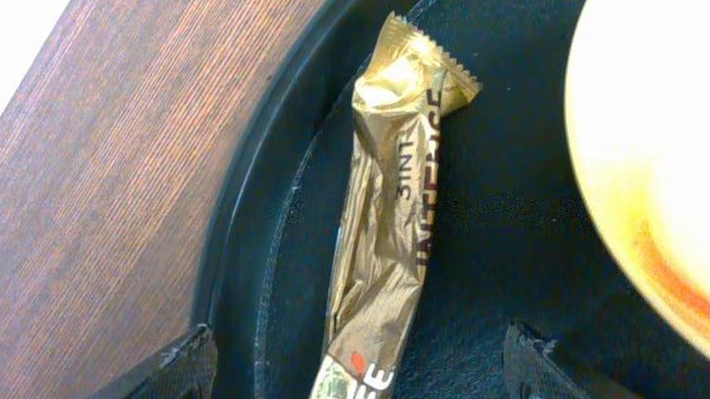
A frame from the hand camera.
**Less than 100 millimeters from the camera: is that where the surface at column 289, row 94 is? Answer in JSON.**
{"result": false}

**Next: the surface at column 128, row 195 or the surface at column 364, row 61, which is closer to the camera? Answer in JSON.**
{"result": "surface at column 364, row 61"}

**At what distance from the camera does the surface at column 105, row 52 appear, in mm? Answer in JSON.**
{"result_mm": 226}

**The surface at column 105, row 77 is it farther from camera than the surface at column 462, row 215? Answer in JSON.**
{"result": true}

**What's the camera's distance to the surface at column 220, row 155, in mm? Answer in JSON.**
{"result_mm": 182}

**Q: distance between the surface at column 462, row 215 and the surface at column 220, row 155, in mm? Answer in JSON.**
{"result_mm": 112}

